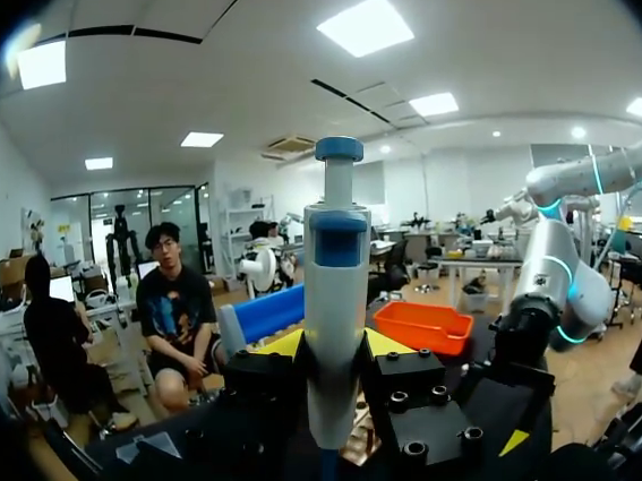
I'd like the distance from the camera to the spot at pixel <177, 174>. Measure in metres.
Its depth is about 4.963 metres.
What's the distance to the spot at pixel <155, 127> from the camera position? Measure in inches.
Somewhere near 96.6 inches.
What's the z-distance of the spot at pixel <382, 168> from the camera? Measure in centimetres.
About 555.0 centimetres from the camera.
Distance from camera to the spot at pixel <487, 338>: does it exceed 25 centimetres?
yes
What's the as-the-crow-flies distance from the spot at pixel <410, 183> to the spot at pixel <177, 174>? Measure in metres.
It comes to 5.574 metres.
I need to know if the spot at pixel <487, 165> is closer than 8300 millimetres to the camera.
yes
